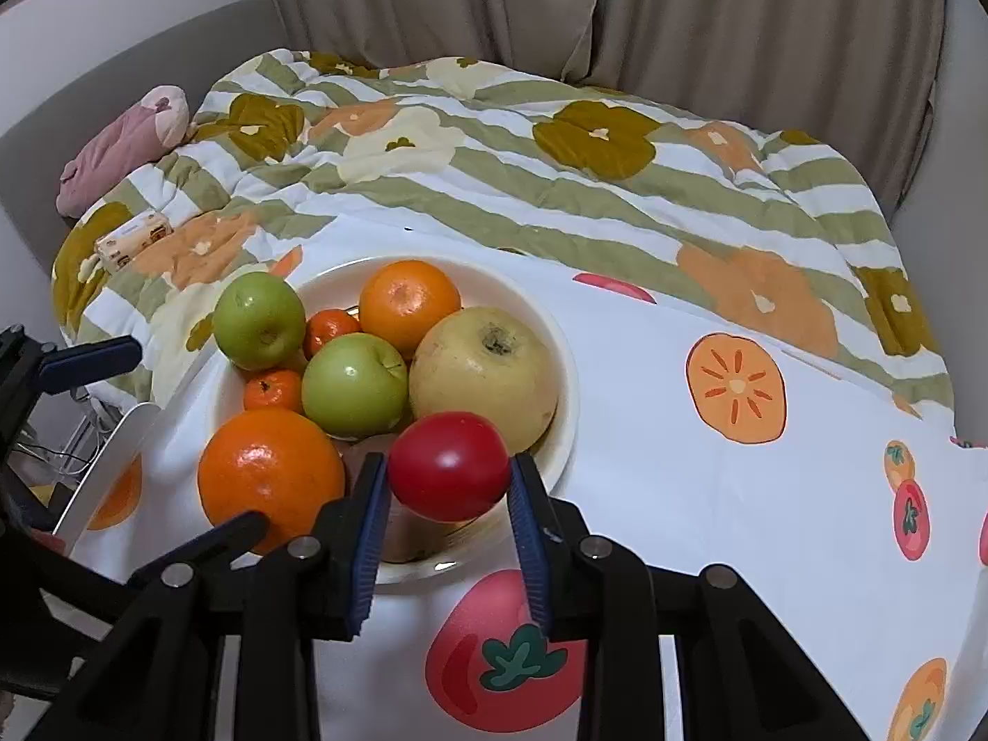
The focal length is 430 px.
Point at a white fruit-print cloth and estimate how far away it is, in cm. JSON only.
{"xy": [757, 509], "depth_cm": 17.9}
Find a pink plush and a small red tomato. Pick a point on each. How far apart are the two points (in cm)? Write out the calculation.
Pink plush: pixel (124, 144), depth ≈ 66.8 cm
Small red tomato: pixel (449, 474), depth ≈ 10.5 cm
Gap in the image plane ≈ 88.4 cm
Depth gap = 66.8 − 10.5 = 56.3 cm
Straight-line distance = √(gap in the image plane² + depth gap²) = √(88.4² + 56.3²) = 104.8 cm
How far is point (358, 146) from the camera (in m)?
0.807
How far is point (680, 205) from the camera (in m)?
0.601
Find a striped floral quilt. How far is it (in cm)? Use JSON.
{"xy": [513, 161], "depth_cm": 71.1}
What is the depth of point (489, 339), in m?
0.185
